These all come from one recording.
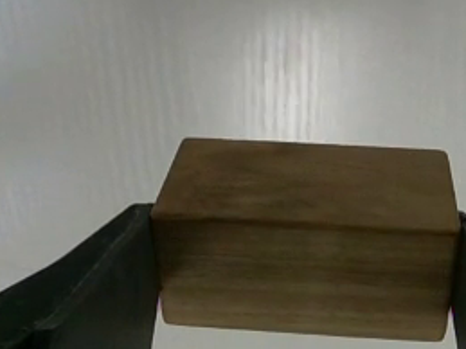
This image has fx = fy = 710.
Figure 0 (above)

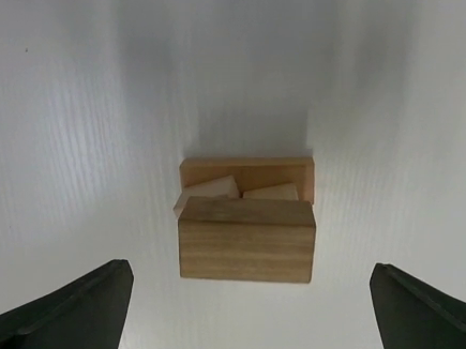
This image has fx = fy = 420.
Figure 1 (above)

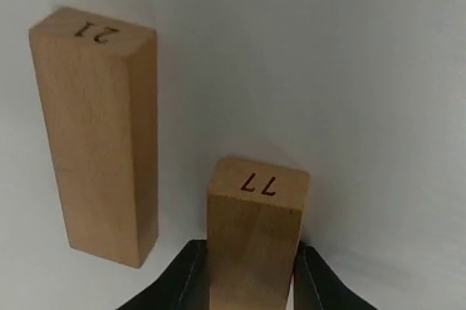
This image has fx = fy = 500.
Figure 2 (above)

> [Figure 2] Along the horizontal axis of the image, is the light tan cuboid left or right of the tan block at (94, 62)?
right
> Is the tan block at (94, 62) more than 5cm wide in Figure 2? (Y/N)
N
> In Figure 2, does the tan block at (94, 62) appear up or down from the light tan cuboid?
up
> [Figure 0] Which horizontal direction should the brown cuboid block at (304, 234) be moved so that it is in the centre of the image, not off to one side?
left
